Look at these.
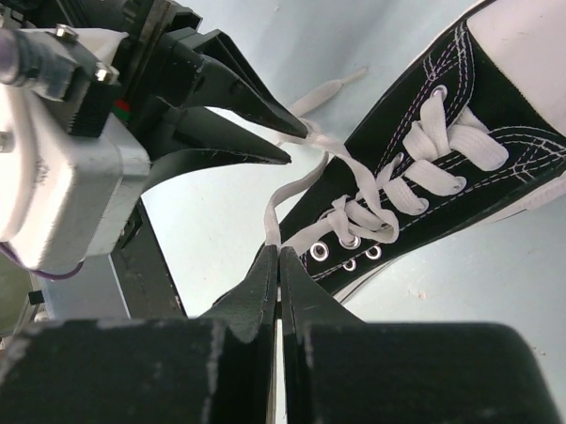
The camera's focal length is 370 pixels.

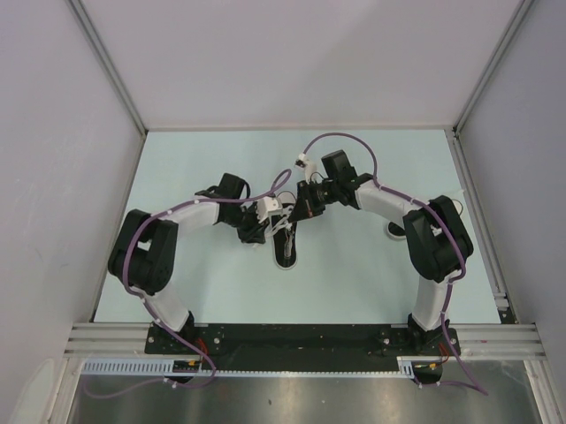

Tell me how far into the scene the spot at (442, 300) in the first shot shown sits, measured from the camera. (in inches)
Somewhere near 8.1 inches.
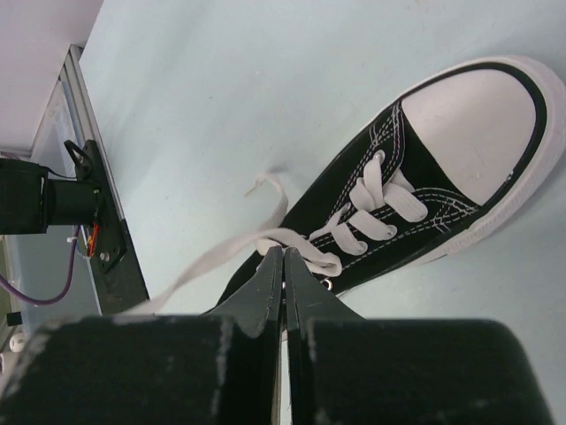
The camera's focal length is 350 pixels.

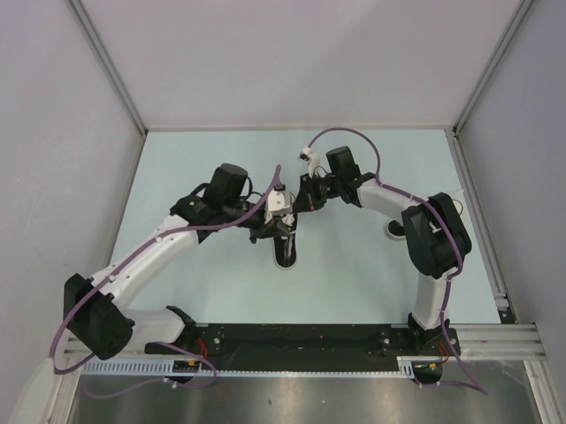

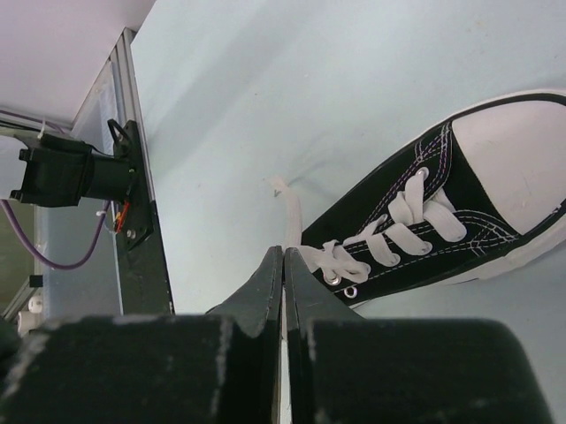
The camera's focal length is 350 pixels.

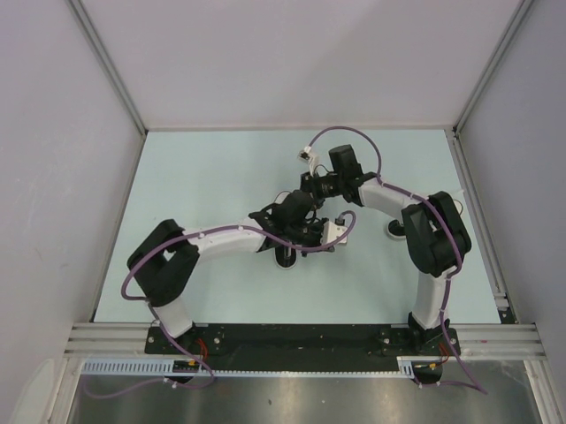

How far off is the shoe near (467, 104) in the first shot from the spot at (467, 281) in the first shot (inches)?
Around 3.8 inches.
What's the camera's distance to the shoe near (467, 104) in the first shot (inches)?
Roughly 5.8 inches.
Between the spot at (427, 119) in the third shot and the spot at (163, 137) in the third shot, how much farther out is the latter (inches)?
It's 9.2 inches deeper.
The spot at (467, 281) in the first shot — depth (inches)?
That's 7.7 inches.
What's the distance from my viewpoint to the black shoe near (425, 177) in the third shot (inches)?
About 6.5 inches from the camera.
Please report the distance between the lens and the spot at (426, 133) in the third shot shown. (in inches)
6.6 inches or so.
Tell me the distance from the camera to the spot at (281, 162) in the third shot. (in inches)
Roughly 11.2 inches.
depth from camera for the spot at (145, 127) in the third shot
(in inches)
The spot at (145, 127) in the third shot sits about 17.0 inches away.
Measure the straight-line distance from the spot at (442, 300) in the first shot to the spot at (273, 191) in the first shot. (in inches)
It comes to 5.7 inches.
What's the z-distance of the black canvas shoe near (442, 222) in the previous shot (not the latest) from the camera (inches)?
The black canvas shoe near (442, 222) in the previous shot (not the latest) sits about 6.4 inches away.
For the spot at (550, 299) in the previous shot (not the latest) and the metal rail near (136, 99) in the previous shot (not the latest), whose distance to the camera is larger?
The more distant is the metal rail near (136, 99) in the previous shot (not the latest).
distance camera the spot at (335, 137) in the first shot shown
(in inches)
9.7 inches, roughly.
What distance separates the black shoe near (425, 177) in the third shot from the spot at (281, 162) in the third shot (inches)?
That's roughly 5.6 inches.
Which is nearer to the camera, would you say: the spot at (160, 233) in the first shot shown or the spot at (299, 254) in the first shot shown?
Pretty sure it's the spot at (299, 254) in the first shot shown.
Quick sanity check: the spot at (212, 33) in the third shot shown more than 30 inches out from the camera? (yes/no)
no
